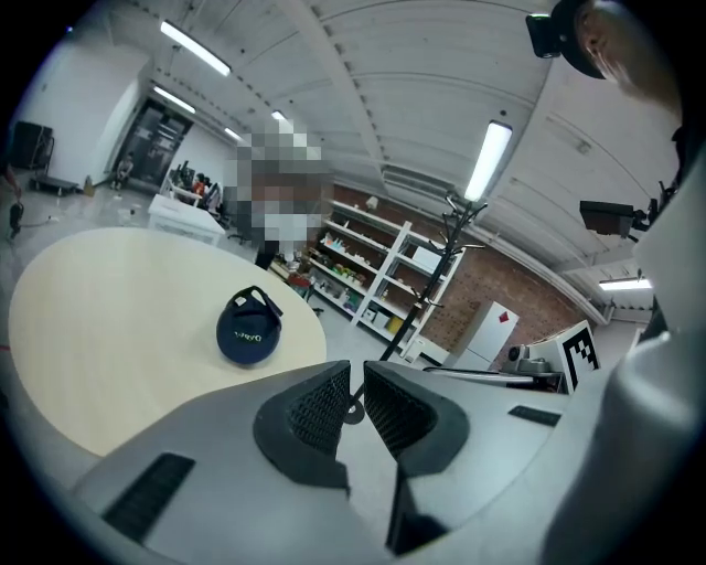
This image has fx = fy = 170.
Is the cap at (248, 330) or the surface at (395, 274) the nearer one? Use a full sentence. Of the two, the cap at (248, 330) and the surface at (395, 274), the one nearest the camera is the cap at (248, 330).
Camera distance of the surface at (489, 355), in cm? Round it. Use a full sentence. In camera coordinates, the surface at (489, 355) has a depth of 206 cm.
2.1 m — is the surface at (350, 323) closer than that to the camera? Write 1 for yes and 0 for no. 0
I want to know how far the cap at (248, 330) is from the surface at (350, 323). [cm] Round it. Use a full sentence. Taking depth into account, the cap at (248, 330) and the surface at (350, 323) are 256 cm apart.
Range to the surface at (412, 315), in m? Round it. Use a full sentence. The surface at (412, 315) has a depth from the camera of 1.02 m.
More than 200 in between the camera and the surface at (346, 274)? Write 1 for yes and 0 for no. 0
